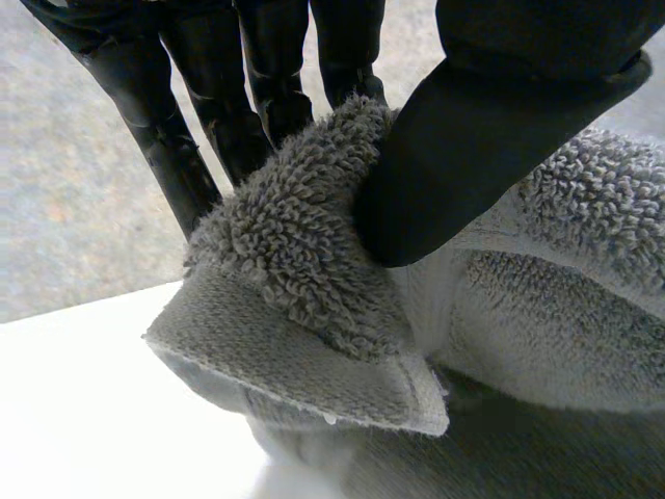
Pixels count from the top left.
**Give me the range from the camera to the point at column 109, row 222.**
62.7cm.

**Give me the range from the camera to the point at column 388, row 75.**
74.1cm.

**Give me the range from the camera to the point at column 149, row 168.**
63.2cm.

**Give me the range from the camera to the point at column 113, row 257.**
63.9cm.

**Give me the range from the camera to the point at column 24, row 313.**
61.1cm.

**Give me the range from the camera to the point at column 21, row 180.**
57.5cm.

